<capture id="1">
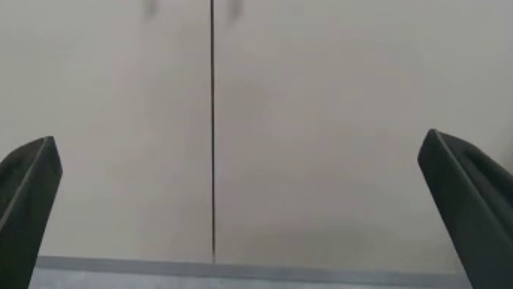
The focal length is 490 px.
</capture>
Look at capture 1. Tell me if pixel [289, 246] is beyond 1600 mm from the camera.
No
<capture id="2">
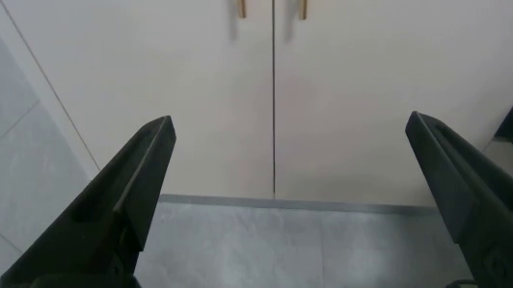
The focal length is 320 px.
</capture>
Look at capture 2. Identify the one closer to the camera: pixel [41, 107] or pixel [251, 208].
Pixel [41, 107]
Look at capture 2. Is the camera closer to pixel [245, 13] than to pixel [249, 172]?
Yes
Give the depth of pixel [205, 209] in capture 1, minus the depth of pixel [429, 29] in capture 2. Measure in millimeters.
193 mm
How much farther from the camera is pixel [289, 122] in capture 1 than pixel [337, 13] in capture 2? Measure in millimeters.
129 mm
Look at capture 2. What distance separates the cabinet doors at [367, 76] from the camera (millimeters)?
466 mm
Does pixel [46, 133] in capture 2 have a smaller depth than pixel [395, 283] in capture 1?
Yes
